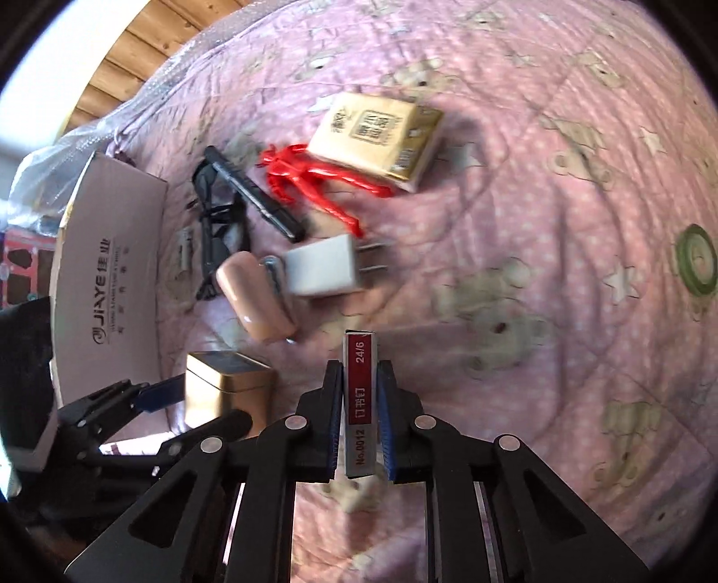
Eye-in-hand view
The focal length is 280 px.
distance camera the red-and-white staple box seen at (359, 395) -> 115 mm.
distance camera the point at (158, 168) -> 304 mm.
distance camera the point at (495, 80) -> 138 mm.
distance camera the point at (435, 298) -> 144 mm.
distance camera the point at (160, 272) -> 253 mm.
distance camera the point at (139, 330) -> 224 mm.
